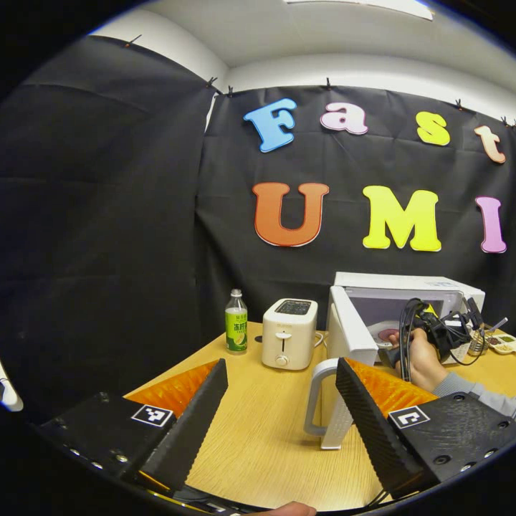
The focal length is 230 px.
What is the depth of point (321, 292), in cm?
90.3
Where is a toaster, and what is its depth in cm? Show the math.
Pixel: (290, 317)
Edges: (263, 331), (314, 336)
Size in the image = √((314 − 263)² + (336 − 331)²) = 51 px
Actual size ≈ 12.0 cm
Depth = focal length × actual size ÷ size in the image = 230 × 12.0 ÷ 51 = 54.1 cm
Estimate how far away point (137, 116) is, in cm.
56.6
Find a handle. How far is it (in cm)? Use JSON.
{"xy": [319, 377], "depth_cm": 21.8}
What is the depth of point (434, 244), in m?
0.818
